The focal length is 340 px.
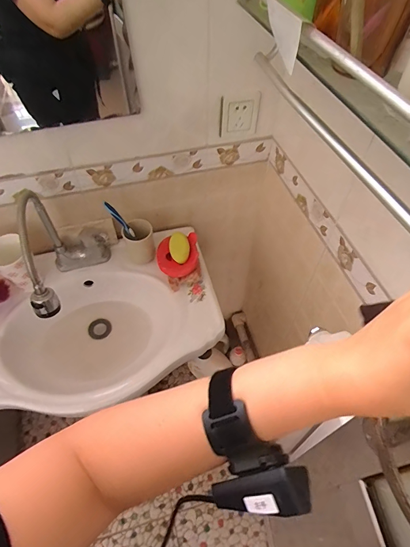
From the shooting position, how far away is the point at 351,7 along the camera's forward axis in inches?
12.78

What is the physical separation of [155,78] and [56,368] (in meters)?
0.659

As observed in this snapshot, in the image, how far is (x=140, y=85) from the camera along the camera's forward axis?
0.630m

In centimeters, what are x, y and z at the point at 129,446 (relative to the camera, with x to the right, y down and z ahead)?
(-5.9, 13.5, 26.9)

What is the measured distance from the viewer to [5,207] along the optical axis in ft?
2.548

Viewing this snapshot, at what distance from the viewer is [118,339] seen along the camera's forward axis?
874mm

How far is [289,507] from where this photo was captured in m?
0.231

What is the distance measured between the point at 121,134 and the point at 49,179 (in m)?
0.182

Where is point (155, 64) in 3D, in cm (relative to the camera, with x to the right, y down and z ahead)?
(-8.7, -37.2, 61.2)

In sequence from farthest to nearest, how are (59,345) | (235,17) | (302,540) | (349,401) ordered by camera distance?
1. (302,540)
2. (59,345)
3. (235,17)
4. (349,401)

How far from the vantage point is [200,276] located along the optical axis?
837 mm

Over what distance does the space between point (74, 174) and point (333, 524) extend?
1.258m

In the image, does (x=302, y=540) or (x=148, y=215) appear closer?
(x=148, y=215)

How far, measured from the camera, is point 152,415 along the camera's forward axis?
0.276m

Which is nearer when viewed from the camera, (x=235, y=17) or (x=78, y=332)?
(x=235, y=17)

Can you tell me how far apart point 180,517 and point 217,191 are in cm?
109.0

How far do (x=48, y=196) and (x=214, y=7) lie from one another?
1.643ft

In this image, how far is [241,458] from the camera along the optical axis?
0.256m

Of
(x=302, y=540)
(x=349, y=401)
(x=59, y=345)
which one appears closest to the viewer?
(x=349, y=401)

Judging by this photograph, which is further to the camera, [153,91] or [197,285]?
[197,285]

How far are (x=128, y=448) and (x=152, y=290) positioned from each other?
60.6cm

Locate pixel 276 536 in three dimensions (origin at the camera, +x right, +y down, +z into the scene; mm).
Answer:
(231, 847, 1109)

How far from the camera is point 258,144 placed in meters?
0.816
